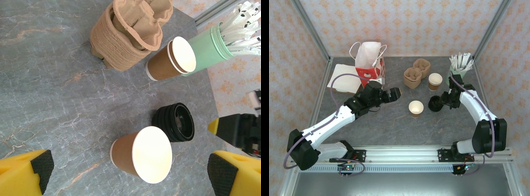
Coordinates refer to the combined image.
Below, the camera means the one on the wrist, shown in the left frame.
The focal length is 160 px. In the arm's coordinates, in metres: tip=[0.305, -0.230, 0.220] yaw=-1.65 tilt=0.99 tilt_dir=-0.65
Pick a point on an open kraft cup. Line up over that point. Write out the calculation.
Open kraft cup: pixel (140, 153)
Spot straight below the gripper: (47, 155)
Gap right in the picture ~ 0.110 m
Gap up in the picture ~ 0.003 m
Picture right, in the arm's axes = (cos(yaw), sin(yaw)) = (cos(-1.65), sin(-1.65)) = (-0.079, -0.997)
Picture up, in the arm's axes = (-sin(yaw), cos(yaw)) = (0.997, -0.079)
Move = gap right * picture right + gap up * picture up = 0.110 * (-0.079, -0.997) + 0.003 * (0.997, -0.079) = (-0.006, -0.110) m
New position = tip + move = (0.305, -0.230) + (-0.006, -0.110) = (0.299, -0.340) m
Distance to move = sqrt((-0.006)**2 + (-0.110)**2) = 0.110 m
Lined up to begin with (within 0.02 m)? 0.110 >= 0.02, so no
